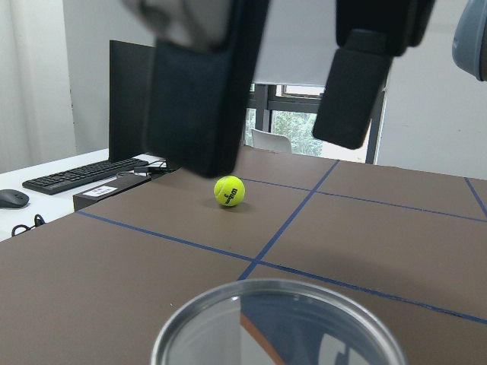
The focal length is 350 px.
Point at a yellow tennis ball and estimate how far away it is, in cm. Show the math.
Location: (229, 189)
Edges: (214, 191), (244, 191)
Size in pixels = 244 - 214 = 30 px
Actual size ≈ 6.6 cm
Distance from the camera = focal length * actual size / size in pixels = 350 * 6.6 / 30 = 77.0 cm
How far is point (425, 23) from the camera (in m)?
0.14
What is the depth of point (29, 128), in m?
2.24
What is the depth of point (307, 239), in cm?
65.4
